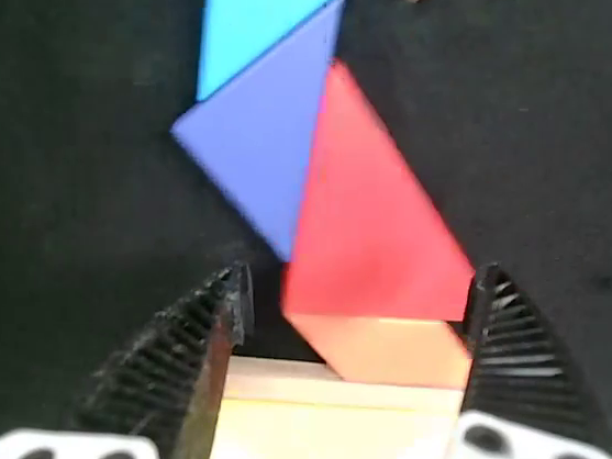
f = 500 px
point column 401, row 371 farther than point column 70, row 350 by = 2 cm
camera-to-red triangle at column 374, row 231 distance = 15 cm
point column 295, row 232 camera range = 14 cm
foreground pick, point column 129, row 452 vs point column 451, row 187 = point column 129, row 452
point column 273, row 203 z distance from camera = 14 cm
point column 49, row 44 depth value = 12 cm
